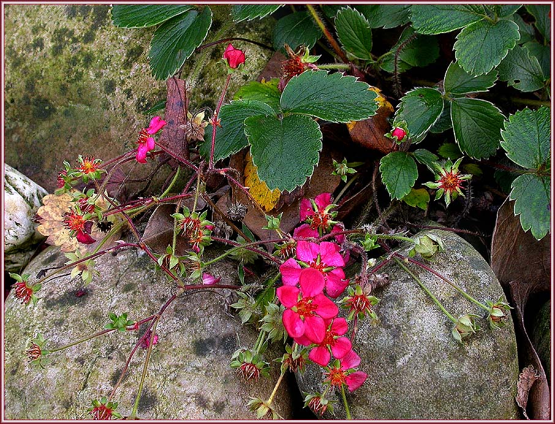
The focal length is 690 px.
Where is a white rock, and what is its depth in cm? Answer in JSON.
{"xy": [19, 219], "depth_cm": 38.1}
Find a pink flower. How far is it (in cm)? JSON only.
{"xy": [306, 306], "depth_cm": 26.6}
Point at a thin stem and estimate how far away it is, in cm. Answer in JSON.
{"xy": [426, 290], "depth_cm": 29.6}
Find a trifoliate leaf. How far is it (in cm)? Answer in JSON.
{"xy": [329, 96], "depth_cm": 32.2}
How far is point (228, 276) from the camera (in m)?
0.344
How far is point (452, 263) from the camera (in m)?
0.311
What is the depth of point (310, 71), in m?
0.324
